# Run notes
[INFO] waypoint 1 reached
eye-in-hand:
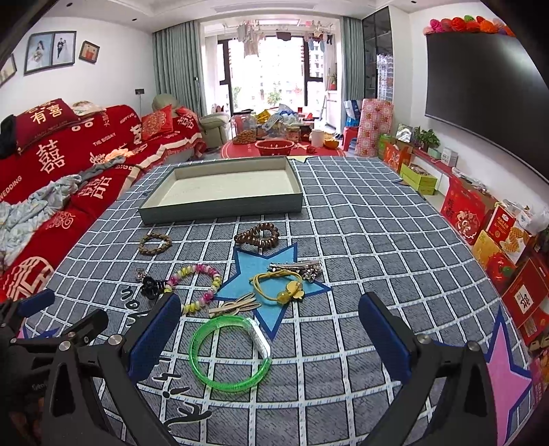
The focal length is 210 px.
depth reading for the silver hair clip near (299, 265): 0.25 meters
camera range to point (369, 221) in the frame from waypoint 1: 0.32 meters
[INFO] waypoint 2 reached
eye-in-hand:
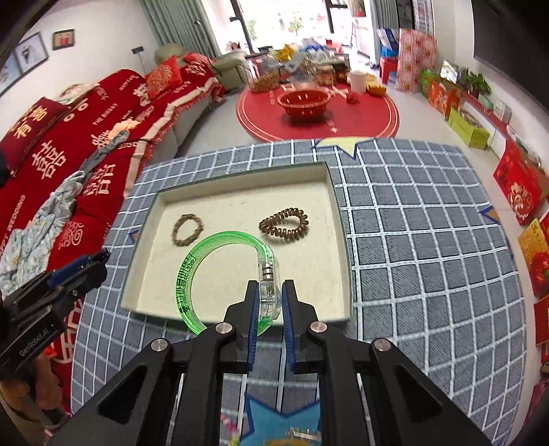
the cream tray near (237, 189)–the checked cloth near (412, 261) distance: 0.27 meters
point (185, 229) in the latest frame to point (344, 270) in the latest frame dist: 0.24 meters
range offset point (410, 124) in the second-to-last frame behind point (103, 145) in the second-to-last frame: 0.71 meters
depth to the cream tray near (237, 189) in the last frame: 0.32 meters
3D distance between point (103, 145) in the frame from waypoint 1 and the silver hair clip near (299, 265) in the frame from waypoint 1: 1.98 meters
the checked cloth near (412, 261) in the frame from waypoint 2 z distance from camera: 0.21 meters
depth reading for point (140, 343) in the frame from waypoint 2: 0.23 meters
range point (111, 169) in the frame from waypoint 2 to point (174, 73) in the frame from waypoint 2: 1.32 meters
